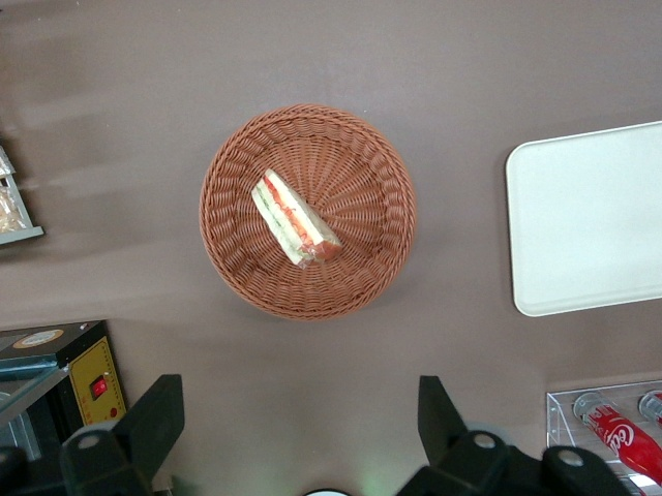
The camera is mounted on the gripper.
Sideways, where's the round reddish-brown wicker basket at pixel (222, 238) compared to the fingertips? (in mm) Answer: Close to 142 mm left.
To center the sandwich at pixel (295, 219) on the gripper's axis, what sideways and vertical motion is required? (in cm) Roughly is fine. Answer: It's 3 cm left and 4 cm up.
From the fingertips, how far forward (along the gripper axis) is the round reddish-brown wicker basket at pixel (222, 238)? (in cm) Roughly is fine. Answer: Still 41 cm.
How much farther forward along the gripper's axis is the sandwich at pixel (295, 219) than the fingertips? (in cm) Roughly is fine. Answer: It's 34 cm.
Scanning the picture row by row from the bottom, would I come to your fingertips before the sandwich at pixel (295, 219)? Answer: Yes.
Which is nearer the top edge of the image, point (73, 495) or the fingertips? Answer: The fingertips are nearer the top of the image than point (73, 495).
